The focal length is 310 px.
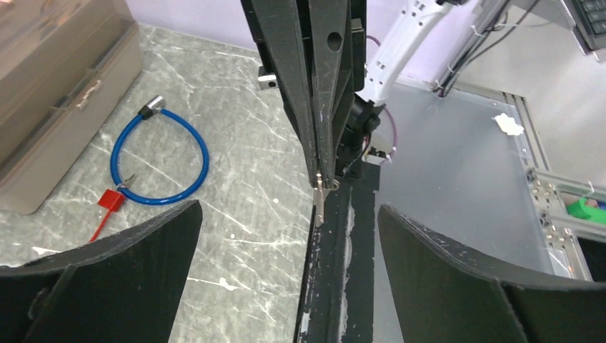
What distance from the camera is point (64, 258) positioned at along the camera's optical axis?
79mm

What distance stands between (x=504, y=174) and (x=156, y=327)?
2.768 feet

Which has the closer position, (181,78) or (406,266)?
(406,266)

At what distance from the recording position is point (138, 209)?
0.544 metres

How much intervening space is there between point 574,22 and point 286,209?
0.581m

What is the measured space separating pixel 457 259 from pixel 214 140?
61.9 centimetres

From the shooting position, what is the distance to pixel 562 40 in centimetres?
86.1

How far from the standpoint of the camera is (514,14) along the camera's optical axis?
68.8 cm

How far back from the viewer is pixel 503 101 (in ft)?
2.973

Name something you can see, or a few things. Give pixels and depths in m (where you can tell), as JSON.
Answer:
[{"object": "blue cable lock", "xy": [159, 160]}, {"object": "red tag", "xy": [108, 201], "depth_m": 0.527}]

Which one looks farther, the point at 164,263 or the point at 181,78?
the point at 181,78

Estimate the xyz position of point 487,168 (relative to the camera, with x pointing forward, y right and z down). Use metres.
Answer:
(0.746, 0.452, -0.013)

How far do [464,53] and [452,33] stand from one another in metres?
0.059

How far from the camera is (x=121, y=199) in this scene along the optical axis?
53.5 cm

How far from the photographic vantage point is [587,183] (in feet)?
2.453

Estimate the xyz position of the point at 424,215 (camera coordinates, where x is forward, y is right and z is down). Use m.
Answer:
(0.640, 0.253, 0.087)

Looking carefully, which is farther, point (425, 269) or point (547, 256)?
point (547, 256)

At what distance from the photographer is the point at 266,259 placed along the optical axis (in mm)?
537
